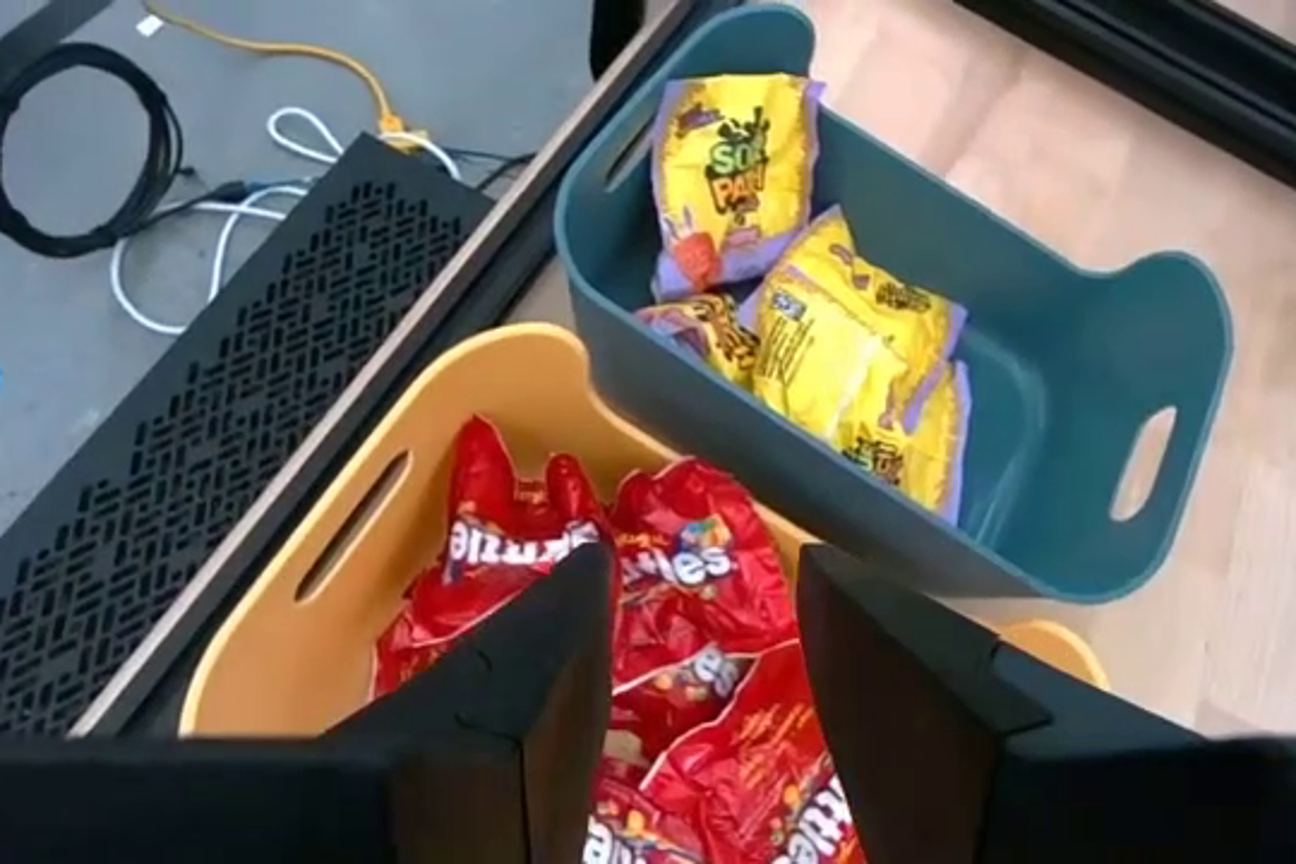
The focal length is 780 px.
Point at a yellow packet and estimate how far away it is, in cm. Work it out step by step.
Pixel: (733, 154)
Endpoints: (736, 75), (736, 279)
Apparent size = 279 − 75 = 204 px
Physical size ≈ 7.1 cm
Depth = focal length × physical size ÷ apparent size = 780 × 7.1 ÷ 204 = 27.1 cm
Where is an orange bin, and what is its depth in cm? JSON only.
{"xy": [279, 682], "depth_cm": 19.1}
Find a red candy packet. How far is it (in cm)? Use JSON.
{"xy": [519, 519], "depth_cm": 22.4}
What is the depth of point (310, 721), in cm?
21.3
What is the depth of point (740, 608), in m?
0.235
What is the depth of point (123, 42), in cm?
130.7
